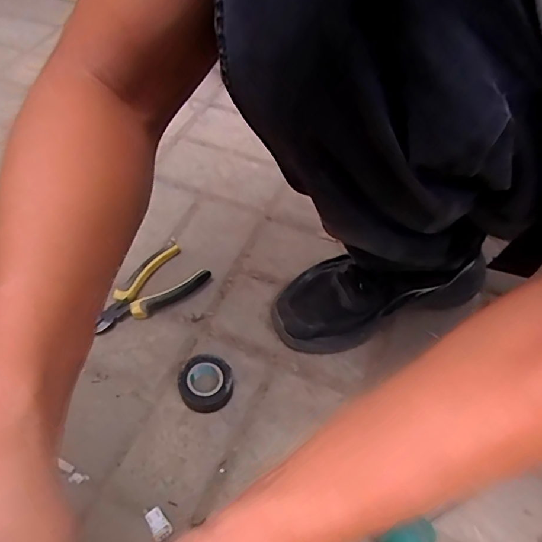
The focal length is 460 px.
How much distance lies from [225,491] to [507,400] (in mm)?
314

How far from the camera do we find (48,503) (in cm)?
17.9

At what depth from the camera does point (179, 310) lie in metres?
0.556

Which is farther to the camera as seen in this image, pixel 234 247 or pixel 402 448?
pixel 234 247

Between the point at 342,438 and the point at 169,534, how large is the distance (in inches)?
10.84

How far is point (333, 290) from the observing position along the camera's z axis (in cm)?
52.1

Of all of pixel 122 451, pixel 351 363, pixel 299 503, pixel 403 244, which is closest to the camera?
pixel 299 503

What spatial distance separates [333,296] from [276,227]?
0.164 meters

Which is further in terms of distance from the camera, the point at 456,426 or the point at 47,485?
the point at 456,426

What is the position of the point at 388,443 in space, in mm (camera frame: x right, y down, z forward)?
(55, 80, 213)

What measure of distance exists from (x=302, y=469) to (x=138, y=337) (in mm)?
360

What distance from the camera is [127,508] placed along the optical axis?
0.421m

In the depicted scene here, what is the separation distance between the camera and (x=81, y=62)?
0.261 m

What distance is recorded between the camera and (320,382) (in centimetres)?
50.8

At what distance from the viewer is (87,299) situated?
0.246m

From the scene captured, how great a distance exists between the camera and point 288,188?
0.668 meters

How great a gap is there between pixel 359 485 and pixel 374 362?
32.5cm

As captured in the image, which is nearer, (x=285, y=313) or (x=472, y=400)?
(x=472, y=400)

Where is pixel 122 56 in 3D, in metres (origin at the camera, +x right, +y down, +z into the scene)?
(-0.083, -0.120, 0.262)

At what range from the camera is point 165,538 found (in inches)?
15.95

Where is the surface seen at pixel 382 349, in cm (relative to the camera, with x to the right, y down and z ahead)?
(12.8, 9.1, 53.3)

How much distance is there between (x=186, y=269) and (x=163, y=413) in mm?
190

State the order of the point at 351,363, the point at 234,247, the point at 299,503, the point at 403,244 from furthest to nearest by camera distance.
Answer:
1. the point at 234,247
2. the point at 351,363
3. the point at 403,244
4. the point at 299,503
